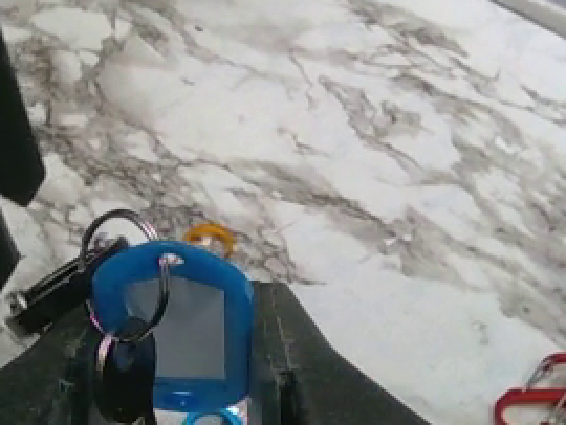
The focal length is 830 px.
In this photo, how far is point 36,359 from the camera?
4.00 inches

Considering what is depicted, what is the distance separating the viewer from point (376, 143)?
44.8 centimetres

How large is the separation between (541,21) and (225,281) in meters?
0.511

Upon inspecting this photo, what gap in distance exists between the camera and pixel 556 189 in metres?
0.436

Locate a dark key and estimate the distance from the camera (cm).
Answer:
[126, 379], 11.8 cm

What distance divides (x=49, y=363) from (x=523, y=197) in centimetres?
36.2

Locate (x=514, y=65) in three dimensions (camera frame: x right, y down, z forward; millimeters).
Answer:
(143, -91, 520)

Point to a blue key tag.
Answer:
(189, 317)

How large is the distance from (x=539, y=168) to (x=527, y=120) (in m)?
0.043

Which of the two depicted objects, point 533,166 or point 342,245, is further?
point 533,166

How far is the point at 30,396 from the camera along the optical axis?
3.49 inches

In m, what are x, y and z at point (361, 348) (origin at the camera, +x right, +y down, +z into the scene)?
(0.032, 0.056, 0.346)

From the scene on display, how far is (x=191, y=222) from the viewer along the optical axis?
390mm

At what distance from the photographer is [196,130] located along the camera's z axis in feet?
1.450

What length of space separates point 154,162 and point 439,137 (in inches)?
6.18

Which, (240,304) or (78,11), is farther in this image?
(78,11)

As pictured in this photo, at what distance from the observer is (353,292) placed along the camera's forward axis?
368mm

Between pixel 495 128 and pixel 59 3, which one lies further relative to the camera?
pixel 59 3

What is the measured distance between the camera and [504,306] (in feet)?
1.218
